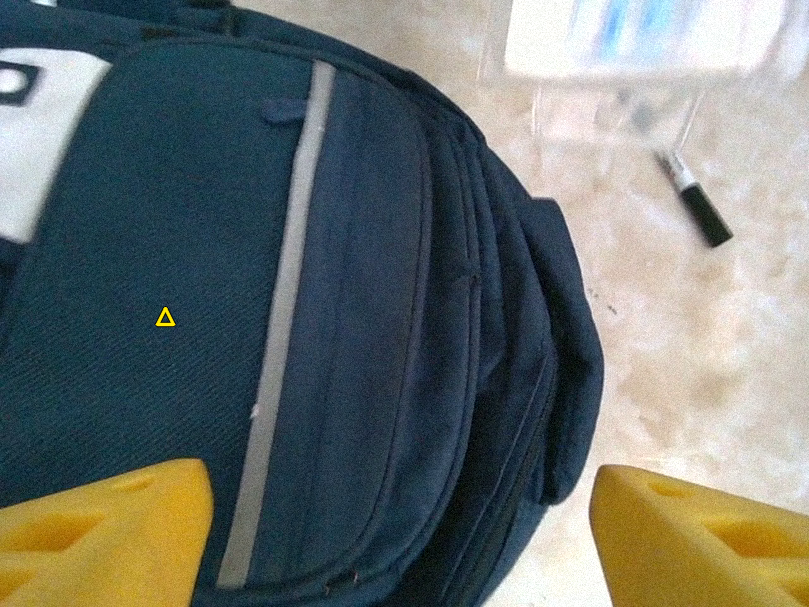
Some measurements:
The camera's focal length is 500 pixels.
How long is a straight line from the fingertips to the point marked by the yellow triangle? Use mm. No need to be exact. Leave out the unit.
146
